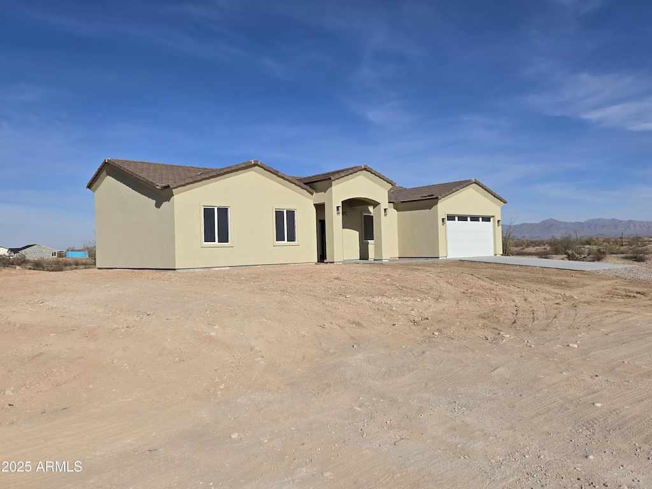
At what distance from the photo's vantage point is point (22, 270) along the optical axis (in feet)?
65.5

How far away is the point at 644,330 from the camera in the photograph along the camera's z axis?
9.39 metres

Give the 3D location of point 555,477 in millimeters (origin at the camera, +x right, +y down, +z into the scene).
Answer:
(1777, 1806, 3963)

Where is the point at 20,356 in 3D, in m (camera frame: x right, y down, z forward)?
(-4.17, 1.52, 6.98)

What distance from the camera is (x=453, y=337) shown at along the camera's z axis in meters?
9.12

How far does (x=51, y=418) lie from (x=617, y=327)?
374 inches

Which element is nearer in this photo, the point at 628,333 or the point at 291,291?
the point at 628,333

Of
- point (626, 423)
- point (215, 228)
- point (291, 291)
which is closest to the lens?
point (626, 423)

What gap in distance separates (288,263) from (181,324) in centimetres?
1162

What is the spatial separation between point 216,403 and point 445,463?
2765 millimetres

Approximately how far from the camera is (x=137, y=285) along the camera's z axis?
13.1m

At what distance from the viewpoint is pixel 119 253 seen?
20.6 m

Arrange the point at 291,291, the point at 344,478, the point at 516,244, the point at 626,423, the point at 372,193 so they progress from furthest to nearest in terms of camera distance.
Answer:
1. the point at 516,244
2. the point at 372,193
3. the point at 291,291
4. the point at 626,423
5. the point at 344,478

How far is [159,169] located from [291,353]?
14627mm

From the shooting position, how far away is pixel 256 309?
10375 millimetres

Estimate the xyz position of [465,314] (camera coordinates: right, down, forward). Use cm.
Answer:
(309, 155, 1137)

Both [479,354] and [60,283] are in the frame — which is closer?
[479,354]

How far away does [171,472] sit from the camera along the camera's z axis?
4180 millimetres

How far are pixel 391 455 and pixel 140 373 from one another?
152 inches

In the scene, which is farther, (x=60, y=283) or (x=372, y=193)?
(x=372, y=193)

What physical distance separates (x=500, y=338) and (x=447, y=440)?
4.71 meters

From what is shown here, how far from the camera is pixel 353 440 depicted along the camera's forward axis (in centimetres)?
473

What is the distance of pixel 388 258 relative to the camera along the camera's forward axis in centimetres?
2384
